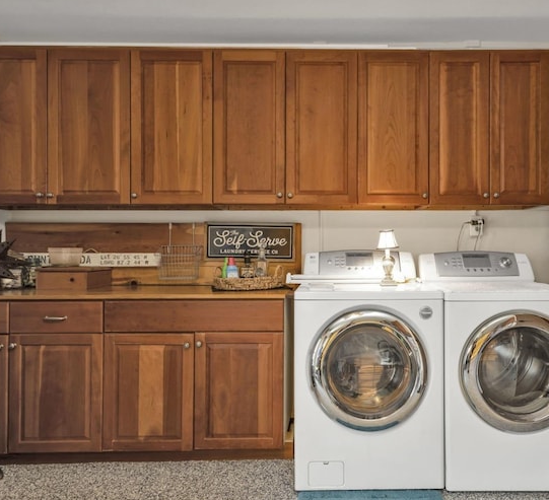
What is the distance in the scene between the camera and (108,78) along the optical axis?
2.80 metres

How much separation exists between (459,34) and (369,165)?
3.37 feet

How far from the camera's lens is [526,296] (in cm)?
223

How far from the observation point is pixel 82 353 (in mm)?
2471

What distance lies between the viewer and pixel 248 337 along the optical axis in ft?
8.19

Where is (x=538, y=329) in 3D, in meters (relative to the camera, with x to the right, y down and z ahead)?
(1.18, 0.35, 2.23)

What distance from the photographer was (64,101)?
9.18ft

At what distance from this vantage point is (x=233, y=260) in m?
2.98

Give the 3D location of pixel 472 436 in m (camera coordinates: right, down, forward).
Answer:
(0.88, 0.83, 2.22)

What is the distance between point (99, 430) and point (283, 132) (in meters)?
1.83

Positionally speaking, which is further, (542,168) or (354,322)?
(542,168)

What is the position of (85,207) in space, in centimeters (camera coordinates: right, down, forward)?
(-114, -26, 302)

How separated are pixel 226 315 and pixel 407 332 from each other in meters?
0.88

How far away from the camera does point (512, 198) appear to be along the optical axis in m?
2.81

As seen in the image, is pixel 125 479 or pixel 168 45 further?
pixel 168 45

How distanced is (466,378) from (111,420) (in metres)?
1.70

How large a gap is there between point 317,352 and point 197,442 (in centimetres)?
80

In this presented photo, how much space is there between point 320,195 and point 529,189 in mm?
1166

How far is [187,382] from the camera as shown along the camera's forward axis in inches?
97.5

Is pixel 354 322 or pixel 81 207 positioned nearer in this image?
pixel 354 322

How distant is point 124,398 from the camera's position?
2471 millimetres
